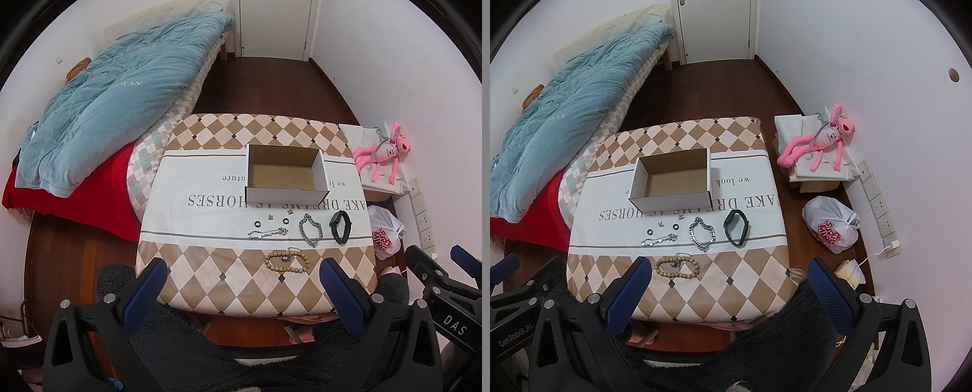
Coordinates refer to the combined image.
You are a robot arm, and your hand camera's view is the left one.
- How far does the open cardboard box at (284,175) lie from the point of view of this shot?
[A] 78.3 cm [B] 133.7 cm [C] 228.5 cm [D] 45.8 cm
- D
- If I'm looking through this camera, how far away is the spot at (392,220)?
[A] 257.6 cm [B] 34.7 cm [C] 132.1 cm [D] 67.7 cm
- D
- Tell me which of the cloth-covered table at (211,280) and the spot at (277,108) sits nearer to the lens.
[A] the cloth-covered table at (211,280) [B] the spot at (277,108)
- A
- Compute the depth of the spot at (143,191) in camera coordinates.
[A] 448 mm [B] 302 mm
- A
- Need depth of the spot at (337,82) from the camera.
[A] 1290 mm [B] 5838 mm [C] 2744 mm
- A
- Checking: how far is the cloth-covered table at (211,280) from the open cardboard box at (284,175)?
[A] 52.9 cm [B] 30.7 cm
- B
